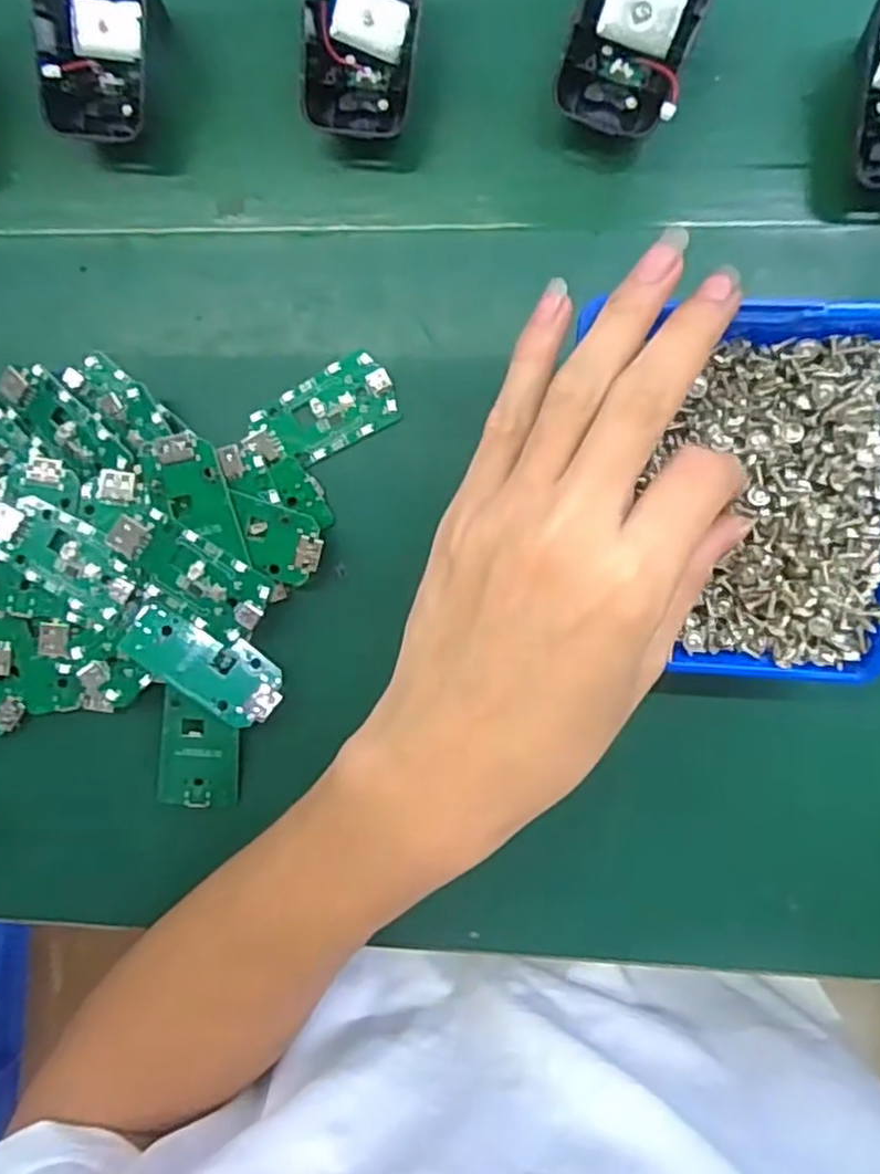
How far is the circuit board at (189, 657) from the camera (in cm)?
30.4
